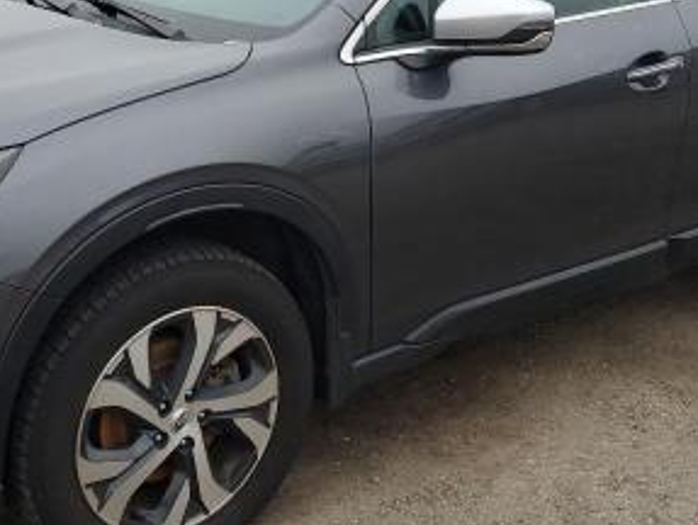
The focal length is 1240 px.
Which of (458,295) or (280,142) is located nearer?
(280,142)

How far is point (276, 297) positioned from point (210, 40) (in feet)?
2.13

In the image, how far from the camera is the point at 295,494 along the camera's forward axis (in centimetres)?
330

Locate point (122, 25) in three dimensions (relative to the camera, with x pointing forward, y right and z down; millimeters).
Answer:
(3116, -581, -609)

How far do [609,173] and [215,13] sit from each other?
1218mm

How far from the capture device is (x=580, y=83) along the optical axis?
3.40 meters

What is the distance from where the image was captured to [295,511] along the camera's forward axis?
322 cm

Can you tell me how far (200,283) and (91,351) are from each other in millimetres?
297

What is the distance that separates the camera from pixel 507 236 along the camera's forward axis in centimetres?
335

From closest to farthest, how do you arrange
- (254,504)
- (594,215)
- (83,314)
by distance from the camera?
(83,314), (254,504), (594,215)

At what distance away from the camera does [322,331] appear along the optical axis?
3076mm

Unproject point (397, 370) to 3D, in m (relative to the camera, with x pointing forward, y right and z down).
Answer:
(3.26, 0.12, 0.28)

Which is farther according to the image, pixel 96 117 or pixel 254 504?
pixel 254 504

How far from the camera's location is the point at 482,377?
4036mm

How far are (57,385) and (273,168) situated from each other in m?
0.68

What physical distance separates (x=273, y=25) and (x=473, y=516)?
1.35 m

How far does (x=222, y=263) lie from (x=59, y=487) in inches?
23.5

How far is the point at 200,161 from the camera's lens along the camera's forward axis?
2651 millimetres

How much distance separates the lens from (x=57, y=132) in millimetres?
2520

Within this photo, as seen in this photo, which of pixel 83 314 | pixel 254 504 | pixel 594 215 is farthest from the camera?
pixel 594 215

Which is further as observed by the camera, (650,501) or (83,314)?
(650,501)

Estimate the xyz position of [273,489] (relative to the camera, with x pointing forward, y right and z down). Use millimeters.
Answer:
(3079, -188, 558)

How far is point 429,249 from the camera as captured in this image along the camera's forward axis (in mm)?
3169
